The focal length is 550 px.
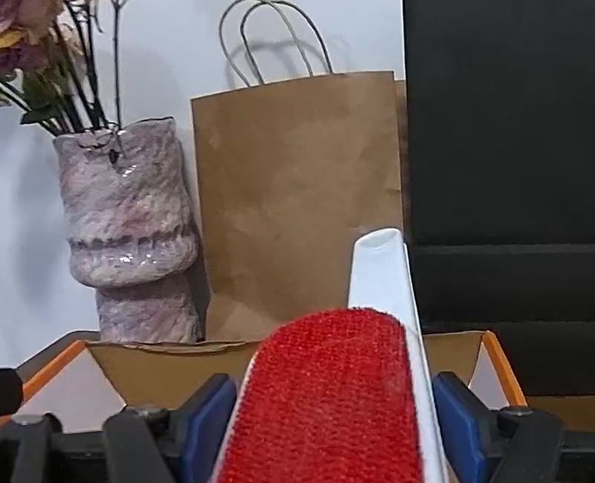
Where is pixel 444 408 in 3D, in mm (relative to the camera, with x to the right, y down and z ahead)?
(32, 36, 114)

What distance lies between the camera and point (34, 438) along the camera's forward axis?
0.262 ft

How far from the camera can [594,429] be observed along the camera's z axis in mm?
349

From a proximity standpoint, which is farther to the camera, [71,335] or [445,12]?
[71,335]

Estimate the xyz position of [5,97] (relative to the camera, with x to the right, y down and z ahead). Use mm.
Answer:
(-287, -141, 475)

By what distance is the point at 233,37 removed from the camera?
1.753ft

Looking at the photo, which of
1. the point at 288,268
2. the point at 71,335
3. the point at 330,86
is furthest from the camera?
the point at 71,335

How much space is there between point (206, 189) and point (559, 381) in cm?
37.1

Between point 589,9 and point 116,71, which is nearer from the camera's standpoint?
point 589,9

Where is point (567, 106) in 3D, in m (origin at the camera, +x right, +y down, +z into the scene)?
(0.197, -0.101, 0.364)

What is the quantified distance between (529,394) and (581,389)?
0.147ft

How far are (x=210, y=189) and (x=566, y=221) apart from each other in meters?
0.33

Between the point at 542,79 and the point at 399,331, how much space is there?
0.31 m

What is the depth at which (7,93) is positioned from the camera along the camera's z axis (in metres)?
0.47

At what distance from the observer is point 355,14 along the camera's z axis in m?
0.49

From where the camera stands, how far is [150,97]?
578 millimetres

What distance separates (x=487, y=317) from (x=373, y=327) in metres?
0.30

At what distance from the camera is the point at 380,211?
1.526ft

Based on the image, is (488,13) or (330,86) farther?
(330,86)

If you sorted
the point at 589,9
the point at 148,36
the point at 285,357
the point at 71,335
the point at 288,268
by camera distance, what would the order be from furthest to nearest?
the point at 71,335 → the point at 148,36 → the point at 288,268 → the point at 589,9 → the point at 285,357

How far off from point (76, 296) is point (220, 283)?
10.05 inches

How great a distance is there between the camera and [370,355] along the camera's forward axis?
5.05 inches

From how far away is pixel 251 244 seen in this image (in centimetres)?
51.5
